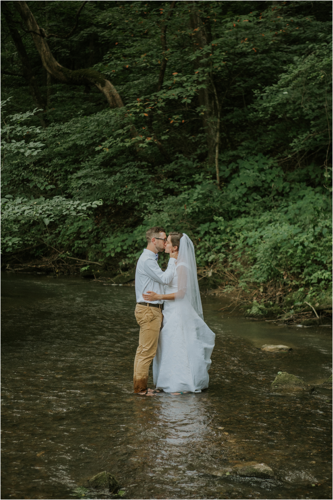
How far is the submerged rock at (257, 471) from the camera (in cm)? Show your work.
Endpoints: (236, 470), (272, 470)
Physical span ≈ 29.7 cm
Apparent span = 272 - 236 = 36 px
Focal length ≈ 430 px
Depth = focal length · physical span / apparent span = 430 · 29.7 / 36 = 354.8 cm
